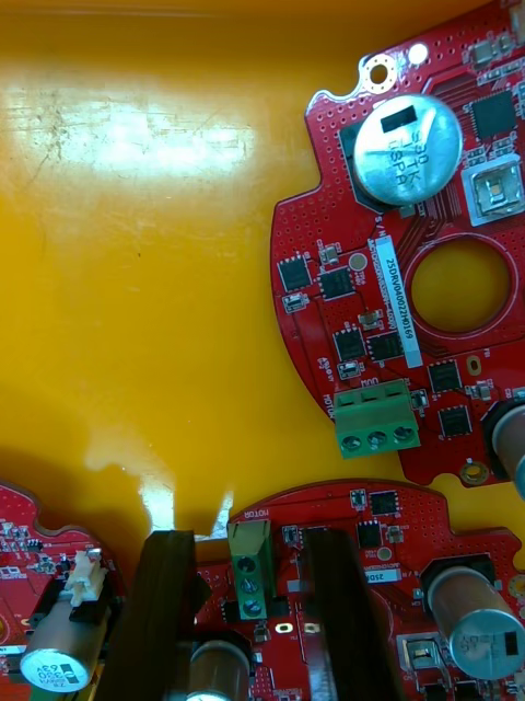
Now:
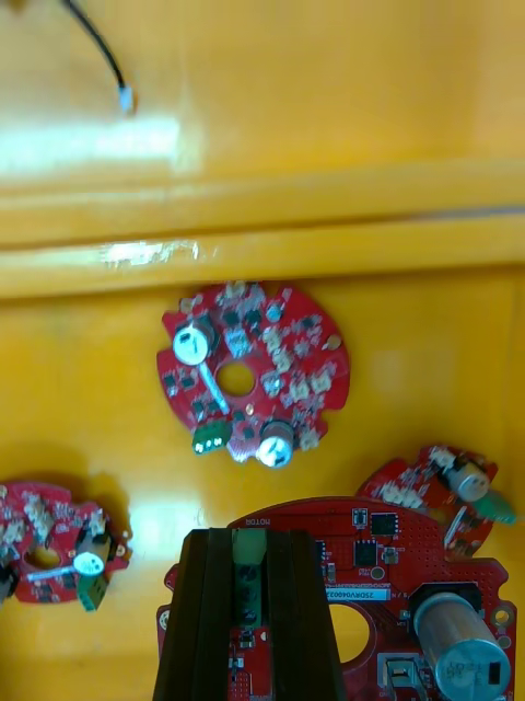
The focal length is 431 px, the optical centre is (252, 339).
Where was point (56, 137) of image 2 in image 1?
out of view
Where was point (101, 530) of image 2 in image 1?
[92, 593]
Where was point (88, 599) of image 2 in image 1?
out of view
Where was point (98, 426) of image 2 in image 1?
[115, 366]
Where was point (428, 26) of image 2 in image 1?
out of view
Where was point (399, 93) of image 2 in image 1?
out of view
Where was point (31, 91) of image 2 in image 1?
out of view
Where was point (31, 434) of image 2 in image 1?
out of view
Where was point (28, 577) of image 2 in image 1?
out of view
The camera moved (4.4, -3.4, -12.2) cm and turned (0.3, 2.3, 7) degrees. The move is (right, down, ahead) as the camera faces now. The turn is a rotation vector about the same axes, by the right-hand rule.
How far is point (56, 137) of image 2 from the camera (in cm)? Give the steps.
In image 1: out of view, so can't triangulate
Depth by eye ≈ 18.6 cm
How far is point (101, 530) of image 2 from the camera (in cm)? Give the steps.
In image 1: (92, 593)
Lens distortion: small
Corrected for the turn = (92, 593) rotated by (-0.3, -2.3, -7) degrees = (105, 619)
Parallax in y = 619 - 530 = 89 px
Pixels from centre = 619 - 339 = 280 px
Depth = (focal length · move down - pixels from centre · move ahead) / parallax = (431 · (-3.4) - 280 · (-12.2)) / 89 = (-1465.4 - (-3416)) / 89 = 1950.6 / 89 = 21.9 cm
